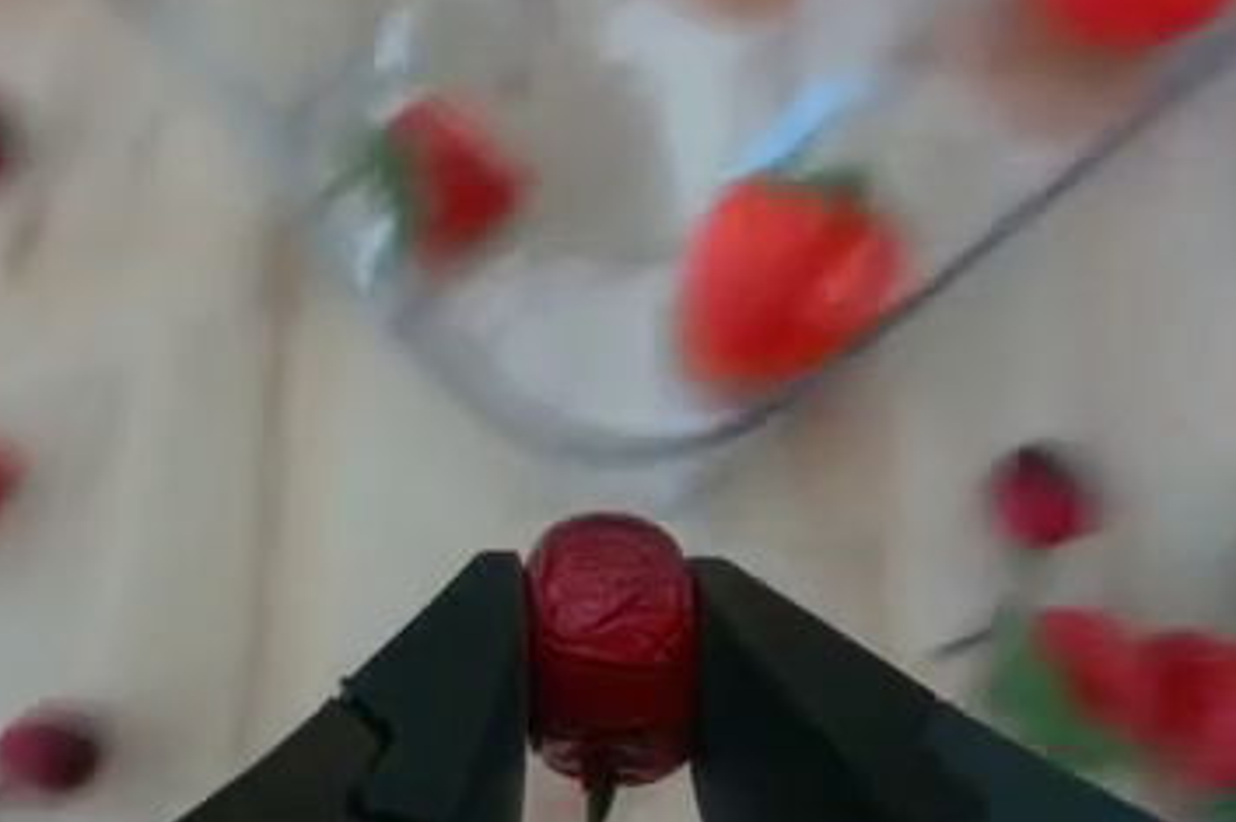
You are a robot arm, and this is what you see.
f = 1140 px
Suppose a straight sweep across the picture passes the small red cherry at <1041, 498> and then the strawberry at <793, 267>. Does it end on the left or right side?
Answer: Left.
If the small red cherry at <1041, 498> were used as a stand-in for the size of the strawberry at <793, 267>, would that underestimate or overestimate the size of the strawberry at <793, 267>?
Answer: Underestimate.
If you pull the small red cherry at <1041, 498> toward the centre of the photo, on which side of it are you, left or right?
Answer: Left.
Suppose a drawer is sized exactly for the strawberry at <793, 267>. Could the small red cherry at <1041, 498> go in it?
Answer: Yes.
